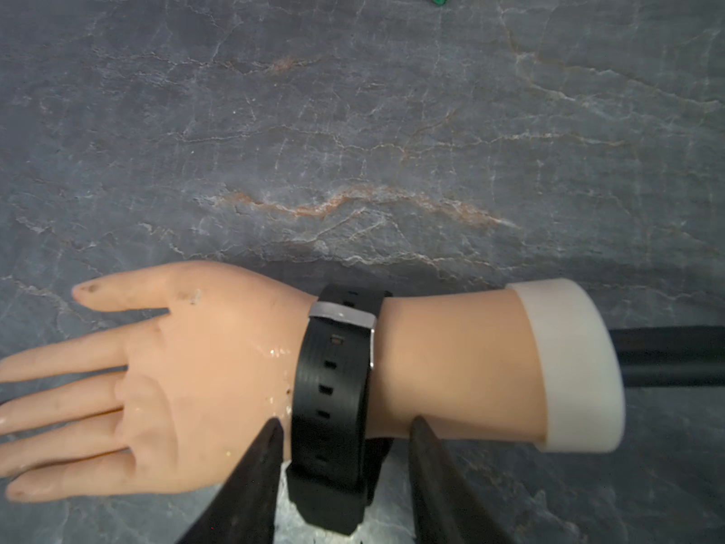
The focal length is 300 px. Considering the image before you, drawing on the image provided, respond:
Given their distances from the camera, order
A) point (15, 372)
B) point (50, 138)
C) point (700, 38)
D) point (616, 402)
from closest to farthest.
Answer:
point (616, 402) → point (15, 372) → point (700, 38) → point (50, 138)

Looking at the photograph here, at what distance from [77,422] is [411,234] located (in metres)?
0.186

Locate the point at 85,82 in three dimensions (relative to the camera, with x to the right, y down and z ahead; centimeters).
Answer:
(-23.9, -15.2, 24.3)

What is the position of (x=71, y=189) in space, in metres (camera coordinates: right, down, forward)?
(-0.220, -0.058, 0.214)

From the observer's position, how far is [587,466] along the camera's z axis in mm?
134

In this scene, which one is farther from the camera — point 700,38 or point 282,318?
point 700,38

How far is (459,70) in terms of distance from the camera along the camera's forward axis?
0.192m

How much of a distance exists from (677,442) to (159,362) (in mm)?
213

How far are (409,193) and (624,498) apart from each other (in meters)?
0.154

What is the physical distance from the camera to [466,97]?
0.610ft

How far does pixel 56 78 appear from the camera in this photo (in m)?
0.250

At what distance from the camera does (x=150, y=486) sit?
0.122 metres

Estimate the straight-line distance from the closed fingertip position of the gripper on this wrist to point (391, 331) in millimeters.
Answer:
34

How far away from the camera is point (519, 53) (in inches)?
7.43

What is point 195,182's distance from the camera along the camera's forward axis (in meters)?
0.199

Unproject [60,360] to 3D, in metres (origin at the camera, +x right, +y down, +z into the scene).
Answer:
(-0.144, 0.039, 0.136)

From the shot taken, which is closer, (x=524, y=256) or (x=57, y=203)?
(x=524, y=256)

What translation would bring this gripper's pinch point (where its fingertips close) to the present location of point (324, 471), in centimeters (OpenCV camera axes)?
(-0.6, 0.9, -0.1)

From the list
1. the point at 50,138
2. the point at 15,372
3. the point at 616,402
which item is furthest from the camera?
the point at 50,138

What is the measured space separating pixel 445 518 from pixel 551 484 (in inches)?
3.88

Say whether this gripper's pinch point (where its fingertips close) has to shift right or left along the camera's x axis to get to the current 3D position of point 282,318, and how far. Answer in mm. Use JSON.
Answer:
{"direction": "left", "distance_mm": 23}

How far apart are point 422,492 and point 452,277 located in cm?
9.9

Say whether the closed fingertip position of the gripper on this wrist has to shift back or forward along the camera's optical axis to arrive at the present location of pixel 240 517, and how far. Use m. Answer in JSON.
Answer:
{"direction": "back", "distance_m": 0.036}

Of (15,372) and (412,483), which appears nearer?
(412,483)

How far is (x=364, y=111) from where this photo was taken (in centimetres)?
19.4

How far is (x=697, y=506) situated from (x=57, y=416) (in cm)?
27.2

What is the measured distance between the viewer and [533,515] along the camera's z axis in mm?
132
